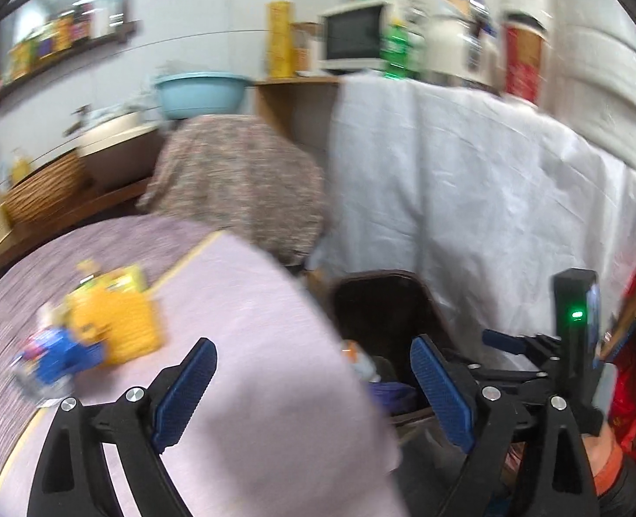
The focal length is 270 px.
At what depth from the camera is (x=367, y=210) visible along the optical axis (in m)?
0.620

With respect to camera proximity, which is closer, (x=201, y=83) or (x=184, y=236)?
(x=184, y=236)

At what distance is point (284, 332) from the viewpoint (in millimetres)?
231

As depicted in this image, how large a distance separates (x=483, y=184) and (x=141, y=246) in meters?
0.538

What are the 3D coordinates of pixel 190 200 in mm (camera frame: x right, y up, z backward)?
(-358, 164, -682)

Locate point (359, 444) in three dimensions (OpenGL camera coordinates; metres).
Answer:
(0.029, -0.128, -0.152)

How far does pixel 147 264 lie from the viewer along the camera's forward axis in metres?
0.300

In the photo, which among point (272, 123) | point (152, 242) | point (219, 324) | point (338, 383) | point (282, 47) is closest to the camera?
point (338, 383)

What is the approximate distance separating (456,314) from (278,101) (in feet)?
3.716

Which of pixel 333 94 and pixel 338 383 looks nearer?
pixel 338 383

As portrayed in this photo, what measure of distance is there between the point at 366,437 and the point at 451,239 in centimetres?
37.5

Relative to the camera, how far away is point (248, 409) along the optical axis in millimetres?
171

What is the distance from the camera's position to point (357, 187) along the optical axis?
0.621 metres

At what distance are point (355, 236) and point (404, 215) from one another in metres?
0.152

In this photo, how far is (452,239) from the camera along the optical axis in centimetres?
42.8

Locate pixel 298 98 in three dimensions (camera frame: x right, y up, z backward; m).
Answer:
(-0.087, 0.726, -1.061)

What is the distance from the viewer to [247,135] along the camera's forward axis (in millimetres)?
702

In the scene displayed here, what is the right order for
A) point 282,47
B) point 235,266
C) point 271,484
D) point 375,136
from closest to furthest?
point 271,484 < point 235,266 < point 375,136 < point 282,47

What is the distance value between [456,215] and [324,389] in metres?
0.372

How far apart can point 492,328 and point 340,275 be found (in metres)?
0.497

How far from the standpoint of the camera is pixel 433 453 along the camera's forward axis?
647 mm

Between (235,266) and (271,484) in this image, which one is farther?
(235,266)

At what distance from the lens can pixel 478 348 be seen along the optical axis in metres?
0.441
